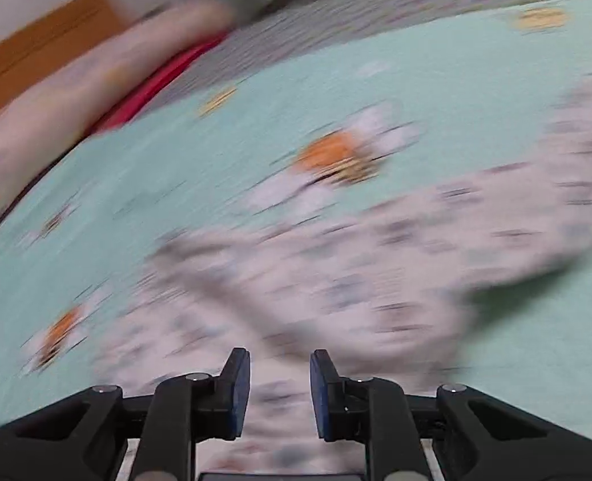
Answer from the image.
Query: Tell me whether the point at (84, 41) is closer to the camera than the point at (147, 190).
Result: no
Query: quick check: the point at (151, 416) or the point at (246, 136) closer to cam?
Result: the point at (151, 416)
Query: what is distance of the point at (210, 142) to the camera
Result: 61.0 cm
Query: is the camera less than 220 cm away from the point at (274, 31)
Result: yes
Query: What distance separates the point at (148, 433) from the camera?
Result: 7.0 cm
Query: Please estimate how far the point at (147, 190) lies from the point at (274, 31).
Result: 80.9 cm
